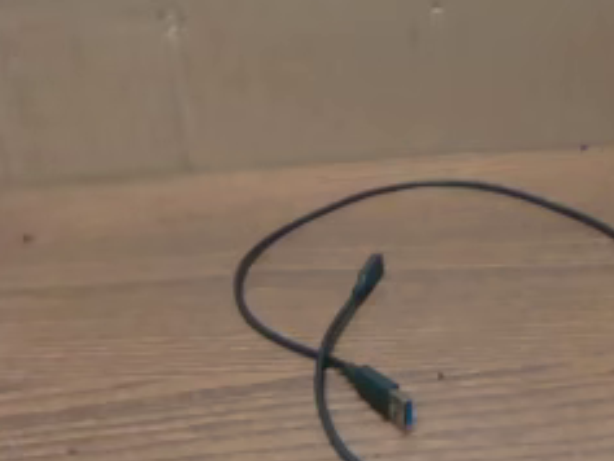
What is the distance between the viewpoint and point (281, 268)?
51.3 cm

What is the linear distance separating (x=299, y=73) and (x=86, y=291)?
0.22 metres

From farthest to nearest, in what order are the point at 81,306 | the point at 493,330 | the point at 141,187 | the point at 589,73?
1. the point at 141,187
2. the point at 589,73
3. the point at 81,306
4. the point at 493,330

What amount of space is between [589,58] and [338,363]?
0.31 meters

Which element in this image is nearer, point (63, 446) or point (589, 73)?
point (63, 446)

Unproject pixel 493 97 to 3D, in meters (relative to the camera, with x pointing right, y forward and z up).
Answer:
(0.137, 0.606, 0.098)

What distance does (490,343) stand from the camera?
16.59 inches

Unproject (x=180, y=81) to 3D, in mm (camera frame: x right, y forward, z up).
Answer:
(-94, 628, 112)

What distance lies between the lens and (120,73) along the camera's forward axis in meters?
0.63

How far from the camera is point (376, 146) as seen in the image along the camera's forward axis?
0.63m

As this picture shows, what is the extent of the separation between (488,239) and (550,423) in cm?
16.5

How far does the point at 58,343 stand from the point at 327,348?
0.15 meters

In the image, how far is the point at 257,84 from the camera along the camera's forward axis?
622 mm

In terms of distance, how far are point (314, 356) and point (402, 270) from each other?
0.09m

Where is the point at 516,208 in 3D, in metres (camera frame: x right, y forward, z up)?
(0.138, 0.543, 0.015)

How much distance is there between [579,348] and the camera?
0.41 meters

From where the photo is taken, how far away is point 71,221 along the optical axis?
1.985 ft

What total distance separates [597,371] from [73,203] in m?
0.40

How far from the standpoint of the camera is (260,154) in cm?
64.8

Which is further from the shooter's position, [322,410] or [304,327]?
[304,327]

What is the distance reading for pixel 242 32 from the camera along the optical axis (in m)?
0.61

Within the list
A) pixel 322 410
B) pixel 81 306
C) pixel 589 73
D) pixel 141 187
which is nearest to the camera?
pixel 322 410
